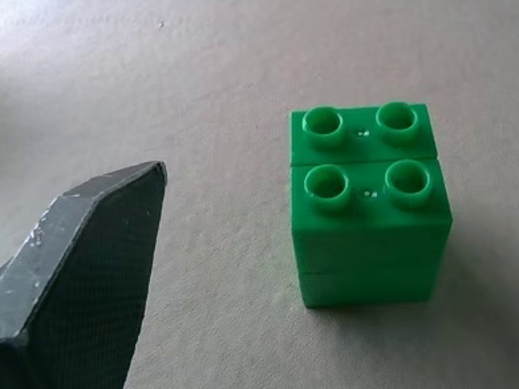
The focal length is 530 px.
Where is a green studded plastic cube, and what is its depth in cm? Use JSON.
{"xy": [369, 206], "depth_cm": 10.6}
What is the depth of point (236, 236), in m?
0.147
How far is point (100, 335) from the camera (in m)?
0.071
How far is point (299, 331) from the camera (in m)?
0.129
